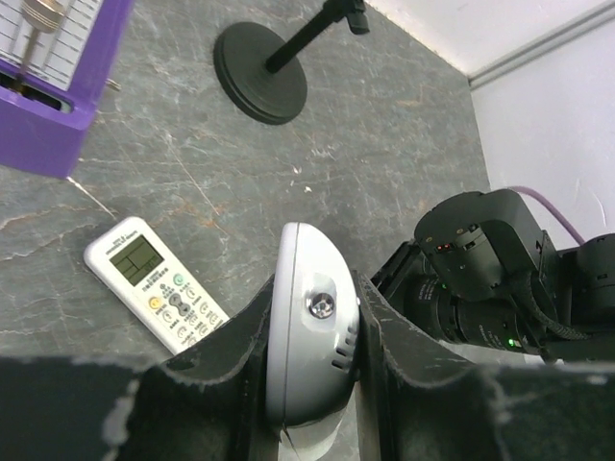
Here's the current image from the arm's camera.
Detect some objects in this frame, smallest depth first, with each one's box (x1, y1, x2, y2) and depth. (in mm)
- white remote control: [85, 217, 229, 354]; 293 mm
- black round-base stand: [213, 22, 308, 125]; 424 mm

